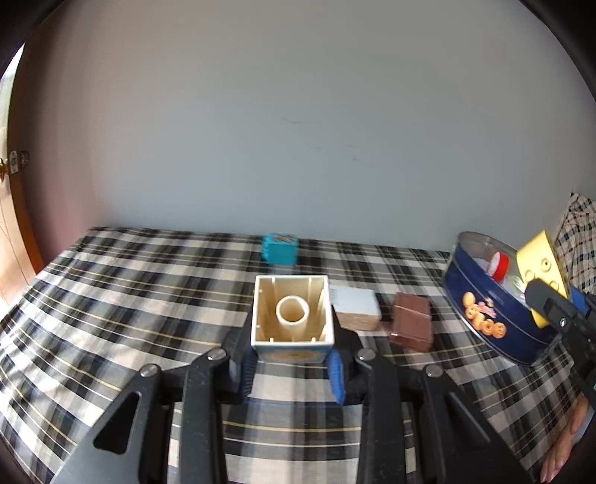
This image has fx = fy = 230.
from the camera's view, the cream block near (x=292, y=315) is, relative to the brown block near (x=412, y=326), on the left.
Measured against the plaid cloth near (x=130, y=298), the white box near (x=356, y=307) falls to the right in the image.
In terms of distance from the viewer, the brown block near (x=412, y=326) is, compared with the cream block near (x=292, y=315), farther.
